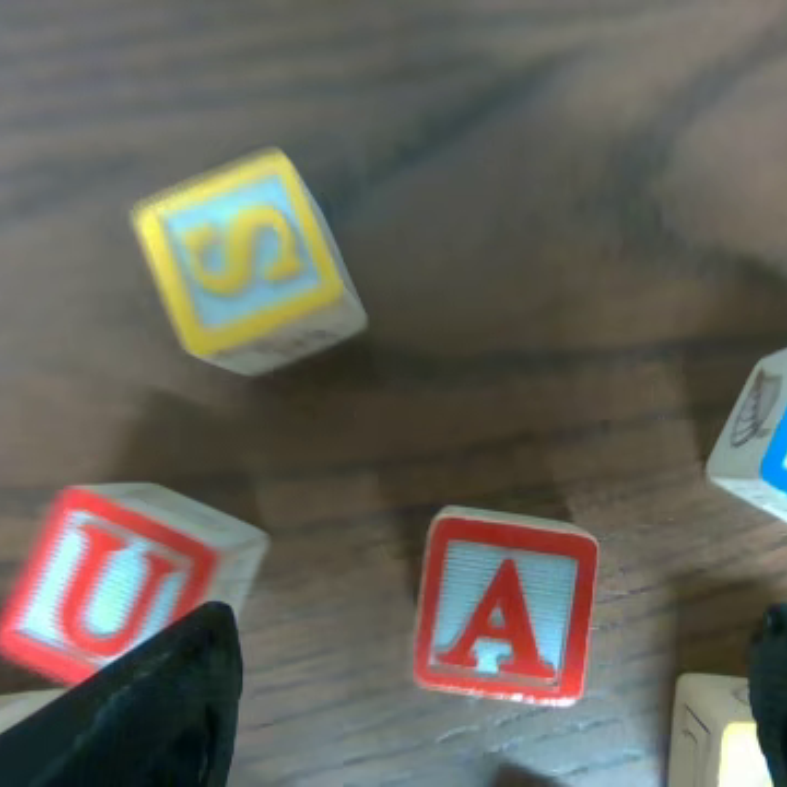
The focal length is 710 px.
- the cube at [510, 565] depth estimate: 12.1 centimeters
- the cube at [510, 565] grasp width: 2.9 centimeters
